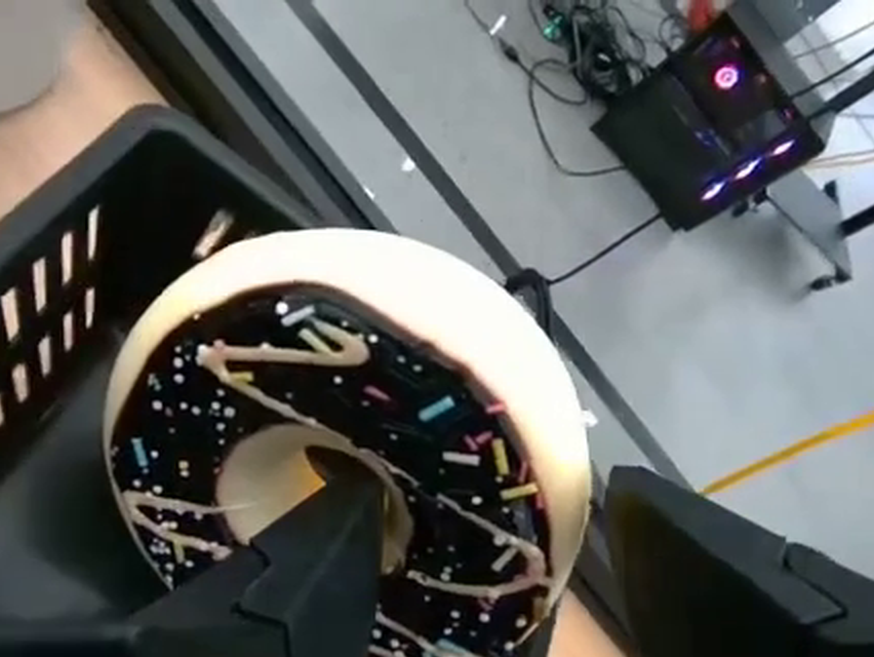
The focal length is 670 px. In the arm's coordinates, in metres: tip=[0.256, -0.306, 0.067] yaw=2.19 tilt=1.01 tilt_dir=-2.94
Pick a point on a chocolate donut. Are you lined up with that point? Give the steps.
Chocolate donut: at (454, 469)
Going straight down, the gripper lands at: (492, 487)
Error right in the image ~ -0.013 m
Error up in the image ~ -0.002 m
Image right, in the arm's axes = (cos(yaw), sin(yaw)) = (cos(2.19), sin(2.19)) = (-0.580, 0.814)
Image up, in the arm's axes = (-sin(yaw), cos(yaw)) = (-0.814, -0.580)
Move = error right * image right + error up * image up = -0.013 * (-0.580, 0.814) + (-0.002) * (-0.814, -0.580) = (0.009, -0.009) m
Goal = tip + move = (0.256, -0.306) + (0.009, -0.009) = (0.265, -0.315) m
Length of the move = sqrt(0.009**2 + (-0.009)**2) = 0.013 m
Lined up (within 0.02 m)? 0.013 < 0.02, so yes
